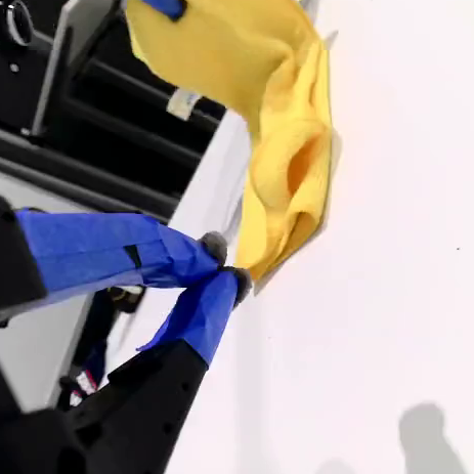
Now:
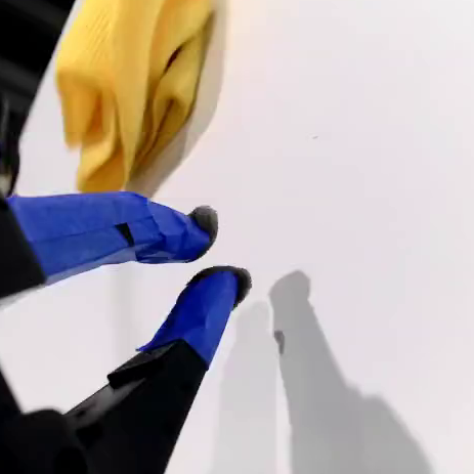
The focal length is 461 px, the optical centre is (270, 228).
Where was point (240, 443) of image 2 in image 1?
out of view
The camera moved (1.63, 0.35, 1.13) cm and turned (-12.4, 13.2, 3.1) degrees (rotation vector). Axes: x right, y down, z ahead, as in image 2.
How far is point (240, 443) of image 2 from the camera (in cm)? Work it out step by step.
Same point in image 1: out of view, so can't triangulate
Estimated depth ≈ 16.5 cm
